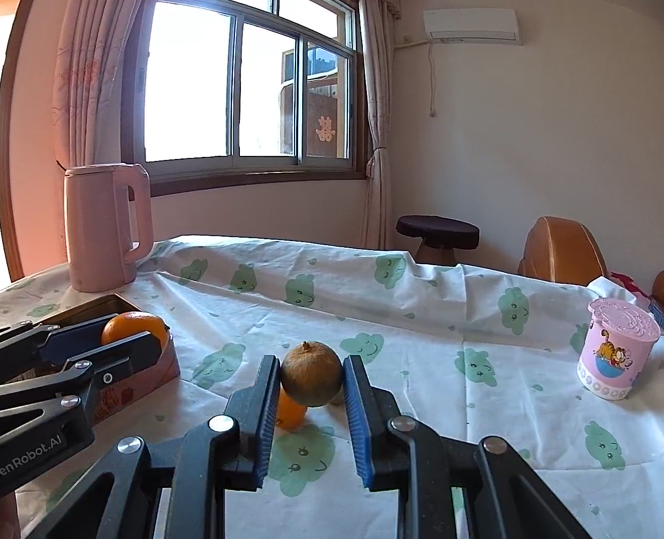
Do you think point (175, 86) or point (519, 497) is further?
point (175, 86)

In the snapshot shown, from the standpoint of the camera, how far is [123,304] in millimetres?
302

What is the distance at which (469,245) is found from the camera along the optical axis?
190.2 cm

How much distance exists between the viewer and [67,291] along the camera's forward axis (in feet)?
1.303

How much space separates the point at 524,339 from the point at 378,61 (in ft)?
7.685

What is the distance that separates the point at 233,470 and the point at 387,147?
247.9 centimetres

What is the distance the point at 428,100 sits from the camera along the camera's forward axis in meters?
2.179

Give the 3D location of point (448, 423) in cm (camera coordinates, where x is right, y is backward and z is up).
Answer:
(9.5, -21.1, -12.1)

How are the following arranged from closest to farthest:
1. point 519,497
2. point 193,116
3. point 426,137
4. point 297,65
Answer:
point 519,497, point 193,116, point 297,65, point 426,137

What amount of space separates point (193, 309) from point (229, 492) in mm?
270

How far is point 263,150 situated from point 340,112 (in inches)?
33.24

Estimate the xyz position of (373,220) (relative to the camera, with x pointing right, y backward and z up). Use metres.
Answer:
(0.329, -2.394, 0.383)

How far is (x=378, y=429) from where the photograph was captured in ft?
0.247

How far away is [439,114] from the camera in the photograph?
7.107 ft

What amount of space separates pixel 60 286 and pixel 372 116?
2.250 m

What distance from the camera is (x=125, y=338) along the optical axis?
12.3 centimetres

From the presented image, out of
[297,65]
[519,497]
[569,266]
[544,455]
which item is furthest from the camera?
[297,65]

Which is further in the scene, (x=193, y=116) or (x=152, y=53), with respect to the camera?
(x=193, y=116)

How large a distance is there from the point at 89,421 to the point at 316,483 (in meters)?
0.144

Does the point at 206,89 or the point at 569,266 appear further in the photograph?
the point at 206,89

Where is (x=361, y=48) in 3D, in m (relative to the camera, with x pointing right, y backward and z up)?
(0.270, -1.984, 1.755)

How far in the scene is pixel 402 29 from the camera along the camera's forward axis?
205.3 cm

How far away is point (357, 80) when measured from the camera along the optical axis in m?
2.092
